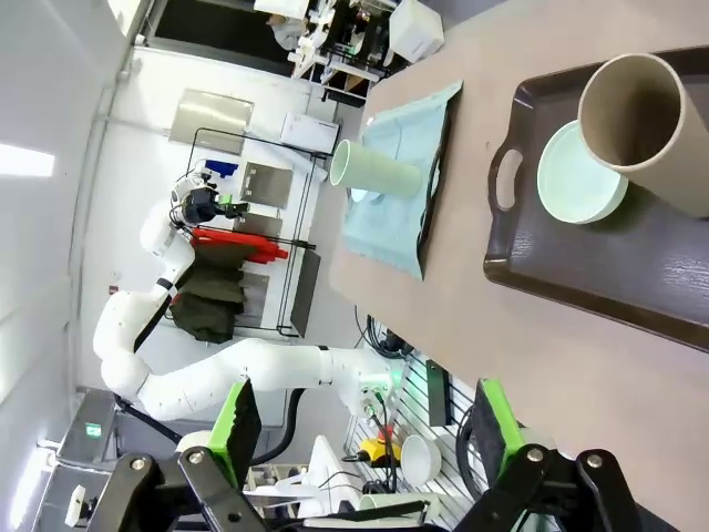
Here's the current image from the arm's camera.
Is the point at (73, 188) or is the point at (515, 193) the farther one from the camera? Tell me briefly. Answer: Farther: the point at (73, 188)
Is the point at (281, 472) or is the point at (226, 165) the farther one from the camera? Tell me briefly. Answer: Farther: the point at (226, 165)
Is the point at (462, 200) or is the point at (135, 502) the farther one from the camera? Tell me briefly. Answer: Farther: the point at (462, 200)
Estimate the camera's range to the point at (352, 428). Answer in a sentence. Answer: I'd estimate 118.0 centimetres.
